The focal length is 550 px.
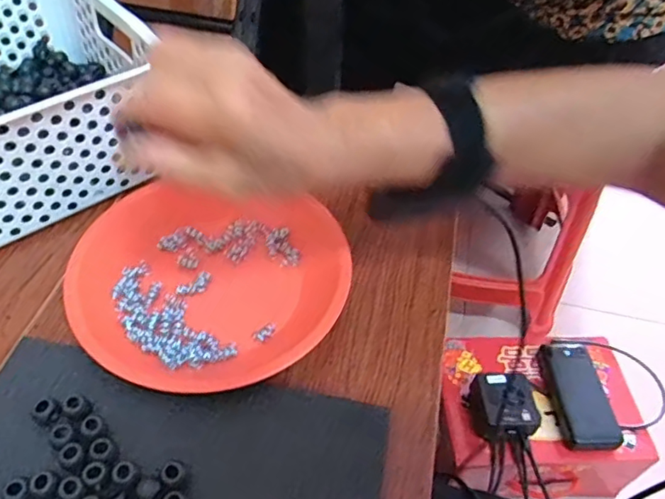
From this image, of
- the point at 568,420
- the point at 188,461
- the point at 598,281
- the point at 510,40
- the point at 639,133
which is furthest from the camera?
the point at 598,281

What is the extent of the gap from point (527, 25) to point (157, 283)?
0.478 m

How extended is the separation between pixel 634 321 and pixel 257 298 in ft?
3.027

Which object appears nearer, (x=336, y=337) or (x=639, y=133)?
(x=639, y=133)

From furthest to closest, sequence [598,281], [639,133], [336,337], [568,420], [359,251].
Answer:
[598,281] > [568,420] > [359,251] > [336,337] > [639,133]

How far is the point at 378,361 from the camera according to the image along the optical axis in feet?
1.268

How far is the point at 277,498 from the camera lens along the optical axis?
12.57 inches

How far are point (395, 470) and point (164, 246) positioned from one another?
240 mm

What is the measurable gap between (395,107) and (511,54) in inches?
15.26

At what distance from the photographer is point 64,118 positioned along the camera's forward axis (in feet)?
1.286

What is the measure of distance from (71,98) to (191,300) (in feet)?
0.538

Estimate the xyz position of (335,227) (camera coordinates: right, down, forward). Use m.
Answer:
(0.002, -0.017, 0.426)

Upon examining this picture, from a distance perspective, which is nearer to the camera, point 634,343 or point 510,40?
point 510,40

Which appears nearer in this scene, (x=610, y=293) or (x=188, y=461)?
(x=188, y=461)

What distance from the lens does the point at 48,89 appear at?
0.497 metres

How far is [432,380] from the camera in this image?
37.6 centimetres

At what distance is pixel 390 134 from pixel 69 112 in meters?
0.238

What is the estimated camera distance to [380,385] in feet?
1.221

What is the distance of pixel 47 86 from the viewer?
0.498 metres

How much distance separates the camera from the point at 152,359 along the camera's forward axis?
36.2 centimetres

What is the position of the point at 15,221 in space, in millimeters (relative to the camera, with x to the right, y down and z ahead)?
(-242, -21, 423)

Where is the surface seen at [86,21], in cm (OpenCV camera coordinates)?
(-22.9, -21.3, 51.7)

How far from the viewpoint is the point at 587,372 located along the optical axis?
0.792m
